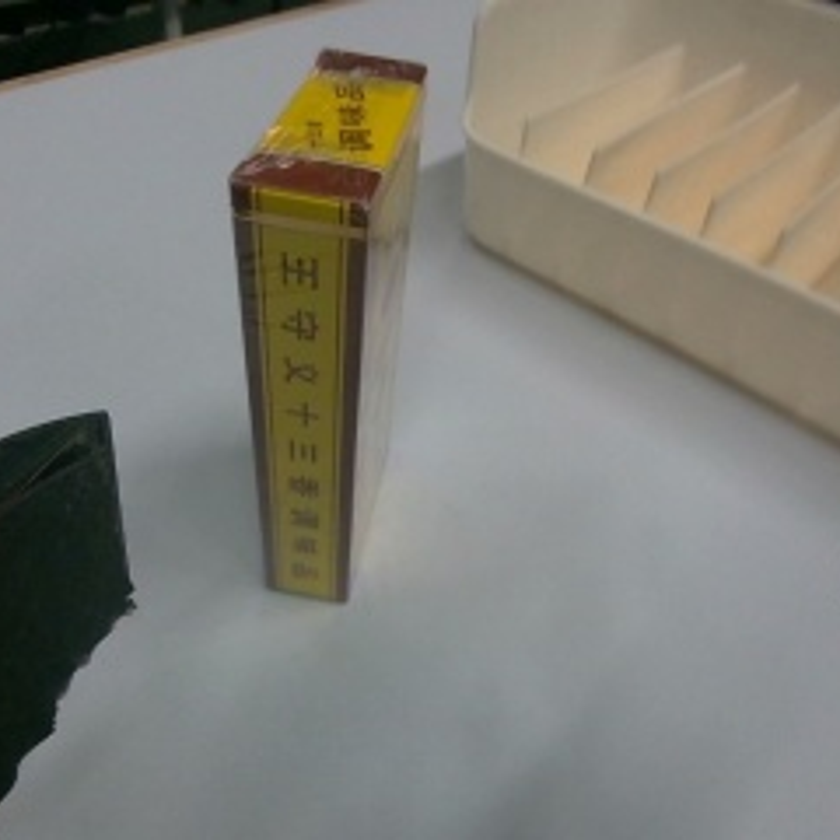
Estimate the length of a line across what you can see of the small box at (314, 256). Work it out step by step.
Real span ≈ 13.2 cm
Edges: (277, 590), (338, 51)
Span in the image = √((338 − 277)² + (590 − 51)²) = 542 px
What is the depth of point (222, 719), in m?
0.182
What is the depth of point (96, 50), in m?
2.053
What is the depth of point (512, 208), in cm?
29.5
